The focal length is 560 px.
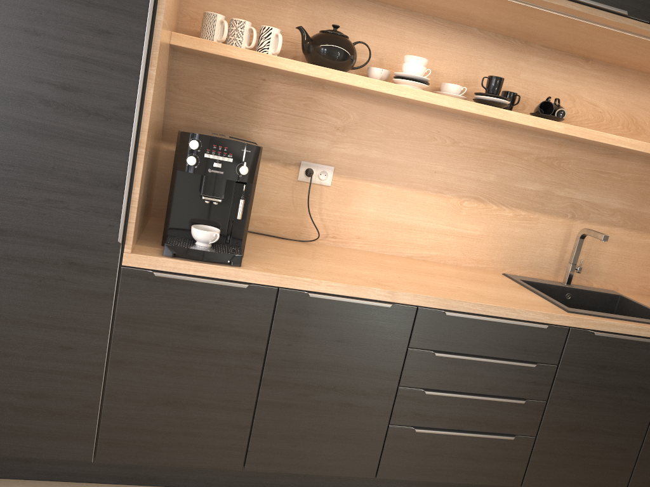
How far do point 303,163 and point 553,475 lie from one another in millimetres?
1635

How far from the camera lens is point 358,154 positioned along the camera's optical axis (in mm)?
2411

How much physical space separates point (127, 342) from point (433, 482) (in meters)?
1.31

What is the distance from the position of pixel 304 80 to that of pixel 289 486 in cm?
159

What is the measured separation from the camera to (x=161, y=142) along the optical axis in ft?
7.36

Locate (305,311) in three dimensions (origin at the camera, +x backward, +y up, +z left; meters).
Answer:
(-1.90, -0.23, 0.07)

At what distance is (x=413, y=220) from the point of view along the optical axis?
8.31 ft

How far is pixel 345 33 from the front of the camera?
2.28 meters

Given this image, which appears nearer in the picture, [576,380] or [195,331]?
[195,331]

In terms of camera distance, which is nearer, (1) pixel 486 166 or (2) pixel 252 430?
(2) pixel 252 430

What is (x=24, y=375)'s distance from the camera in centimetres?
177

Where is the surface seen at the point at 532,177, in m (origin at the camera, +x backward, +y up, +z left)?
(-2.60, 0.30, -0.96)

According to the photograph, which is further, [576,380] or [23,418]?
[576,380]

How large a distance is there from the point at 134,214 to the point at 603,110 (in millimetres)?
2115

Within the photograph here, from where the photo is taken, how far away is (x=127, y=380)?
72.3 inches

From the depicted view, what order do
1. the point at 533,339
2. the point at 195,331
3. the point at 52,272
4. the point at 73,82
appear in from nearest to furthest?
the point at 73,82
the point at 52,272
the point at 195,331
the point at 533,339

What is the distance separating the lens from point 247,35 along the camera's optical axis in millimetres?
2059

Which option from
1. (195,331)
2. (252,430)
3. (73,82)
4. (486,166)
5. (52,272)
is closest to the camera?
(73,82)

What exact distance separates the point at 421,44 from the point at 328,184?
0.70m

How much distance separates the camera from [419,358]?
2.03m

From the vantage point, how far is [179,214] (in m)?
1.88

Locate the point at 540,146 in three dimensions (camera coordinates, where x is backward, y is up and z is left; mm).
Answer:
(-2566, 441, -982)

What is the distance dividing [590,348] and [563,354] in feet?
0.37
